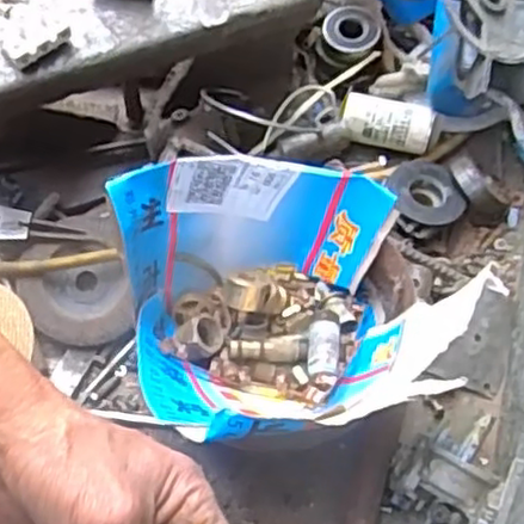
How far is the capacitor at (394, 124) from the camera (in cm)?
60.8
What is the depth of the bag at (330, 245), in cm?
51.0
